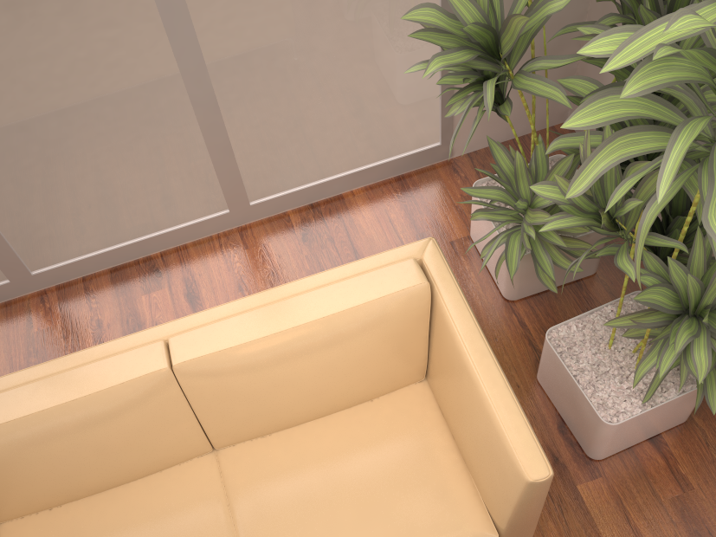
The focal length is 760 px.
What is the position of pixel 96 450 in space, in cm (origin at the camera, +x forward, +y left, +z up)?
(226, 80, -55)

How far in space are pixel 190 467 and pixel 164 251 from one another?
4.46ft

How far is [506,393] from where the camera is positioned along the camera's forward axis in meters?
2.08

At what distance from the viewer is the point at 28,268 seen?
335cm

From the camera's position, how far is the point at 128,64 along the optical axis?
9.17ft

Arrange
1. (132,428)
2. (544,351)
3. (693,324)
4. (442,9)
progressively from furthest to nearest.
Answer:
(544,351), (132,428), (442,9), (693,324)

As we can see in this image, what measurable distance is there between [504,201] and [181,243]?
1.57 m

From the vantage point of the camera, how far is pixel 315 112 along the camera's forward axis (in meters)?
3.24

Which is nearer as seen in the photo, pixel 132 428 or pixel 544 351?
pixel 132 428

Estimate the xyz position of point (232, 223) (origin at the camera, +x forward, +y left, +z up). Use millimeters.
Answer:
(3552, 579, 203)

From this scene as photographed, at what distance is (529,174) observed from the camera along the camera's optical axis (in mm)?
2720

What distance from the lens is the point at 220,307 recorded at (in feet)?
7.69

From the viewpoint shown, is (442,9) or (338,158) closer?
(442,9)

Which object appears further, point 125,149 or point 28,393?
point 125,149

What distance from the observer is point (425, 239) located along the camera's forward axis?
243 cm

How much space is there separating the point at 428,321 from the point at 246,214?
1.42 meters

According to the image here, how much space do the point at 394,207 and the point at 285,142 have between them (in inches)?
23.8

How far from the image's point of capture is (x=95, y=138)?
9.76 ft

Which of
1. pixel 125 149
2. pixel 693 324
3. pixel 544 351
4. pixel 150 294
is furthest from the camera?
pixel 150 294

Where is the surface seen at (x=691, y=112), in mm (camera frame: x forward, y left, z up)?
(1617, -677, 314)

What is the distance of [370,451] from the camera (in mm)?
2413

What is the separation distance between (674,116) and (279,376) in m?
1.29

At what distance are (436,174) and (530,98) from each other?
1.75ft
